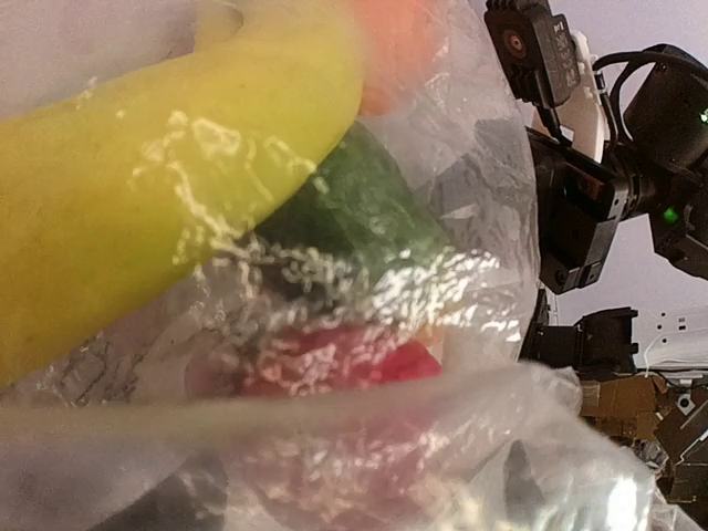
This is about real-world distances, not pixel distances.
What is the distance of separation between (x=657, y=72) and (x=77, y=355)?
0.961ft

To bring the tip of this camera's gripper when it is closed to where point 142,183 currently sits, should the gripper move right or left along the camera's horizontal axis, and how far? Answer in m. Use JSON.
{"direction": "left", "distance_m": 0.046}

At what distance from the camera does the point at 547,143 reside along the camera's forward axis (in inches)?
6.78

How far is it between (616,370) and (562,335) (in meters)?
0.094

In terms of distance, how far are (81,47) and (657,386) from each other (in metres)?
2.869

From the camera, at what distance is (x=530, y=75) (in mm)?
140

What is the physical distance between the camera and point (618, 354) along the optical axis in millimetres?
371

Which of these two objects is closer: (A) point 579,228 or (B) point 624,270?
(A) point 579,228

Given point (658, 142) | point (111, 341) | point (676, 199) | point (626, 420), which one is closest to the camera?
point (111, 341)

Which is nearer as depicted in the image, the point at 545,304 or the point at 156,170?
the point at 156,170

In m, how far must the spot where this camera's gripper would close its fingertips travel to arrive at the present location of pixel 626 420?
3.026

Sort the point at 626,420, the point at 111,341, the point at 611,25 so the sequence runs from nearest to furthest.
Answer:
the point at 111,341, the point at 611,25, the point at 626,420

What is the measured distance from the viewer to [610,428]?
2.243 m

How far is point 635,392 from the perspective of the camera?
1991mm

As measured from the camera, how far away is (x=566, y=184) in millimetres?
165

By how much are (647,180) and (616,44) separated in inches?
13.90

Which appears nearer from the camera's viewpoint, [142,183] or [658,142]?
[142,183]

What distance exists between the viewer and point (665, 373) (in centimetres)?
33.3

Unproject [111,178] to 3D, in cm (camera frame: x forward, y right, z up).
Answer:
(6.2, -5.0, 1.9)

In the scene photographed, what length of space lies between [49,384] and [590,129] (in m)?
0.238

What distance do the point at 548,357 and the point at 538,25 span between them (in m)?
0.429

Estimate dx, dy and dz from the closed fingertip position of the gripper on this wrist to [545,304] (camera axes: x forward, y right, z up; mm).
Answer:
(446, 290, 3)

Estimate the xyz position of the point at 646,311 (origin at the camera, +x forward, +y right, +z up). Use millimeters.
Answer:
(369, 354, -48)

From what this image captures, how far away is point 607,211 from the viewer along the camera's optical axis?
0.149m

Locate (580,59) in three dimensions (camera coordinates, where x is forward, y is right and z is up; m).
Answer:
(0.130, 0.100, 0.097)

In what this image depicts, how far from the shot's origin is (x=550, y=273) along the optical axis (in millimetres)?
181

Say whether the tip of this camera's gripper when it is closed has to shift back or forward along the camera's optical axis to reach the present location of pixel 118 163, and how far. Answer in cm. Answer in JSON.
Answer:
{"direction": "back", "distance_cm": 3.1}
